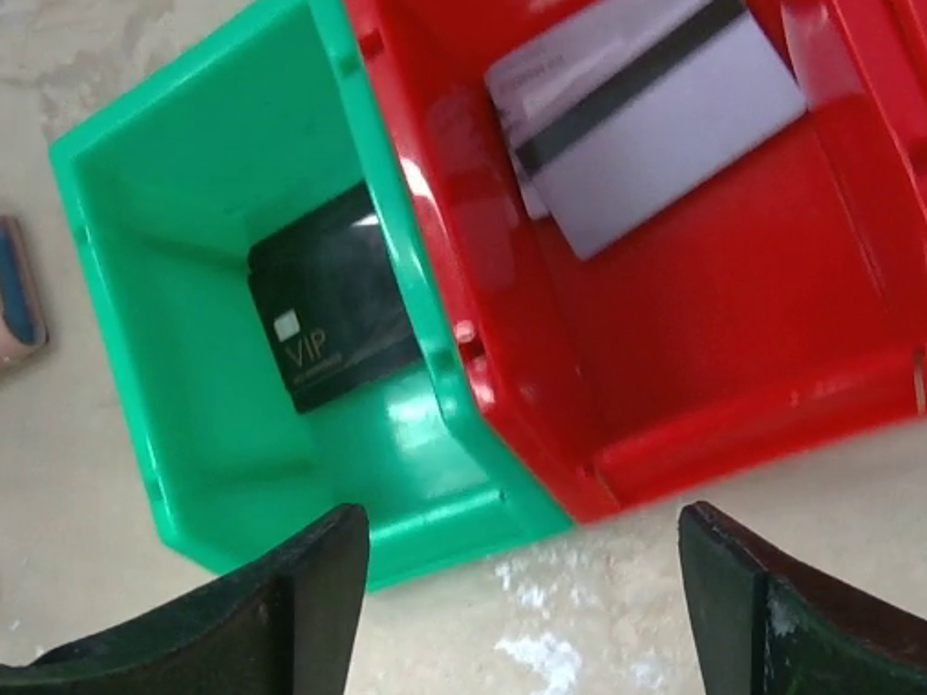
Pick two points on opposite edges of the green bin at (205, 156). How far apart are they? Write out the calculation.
Actual span ~ 18.2 cm
Opposite edges: (163, 68), (390, 584)
Span in the image = sqrt((390 - 163)**2 + (584 - 68)**2) = 564 px
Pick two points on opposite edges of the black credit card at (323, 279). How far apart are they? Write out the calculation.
Actual span ~ 7.3 cm
Opposite edges: (300, 219), (363, 384)
Span in the image = sqrt((363 - 300)**2 + (384 - 219)**2) = 177 px
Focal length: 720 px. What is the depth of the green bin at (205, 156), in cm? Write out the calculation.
Depth = focal length * actual span / span in the image = 720 * 18.2 / 564 = 23.2 cm
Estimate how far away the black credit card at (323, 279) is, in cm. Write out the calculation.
Depth = focal length * actual span / span in the image = 720 * 7.3 / 177 = 29.7 cm
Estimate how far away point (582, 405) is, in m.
0.238
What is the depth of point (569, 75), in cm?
24.6
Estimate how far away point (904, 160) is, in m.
0.151
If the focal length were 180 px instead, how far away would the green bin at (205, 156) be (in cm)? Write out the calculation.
Depth = focal length * actual span / span in the image = 180 * 18.2 / 564 = 5.8 cm
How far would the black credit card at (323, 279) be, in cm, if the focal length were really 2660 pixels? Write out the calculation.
Depth = focal length * actual span / span in the image = 2660 * 7.3 / 177 = 109.7 cm
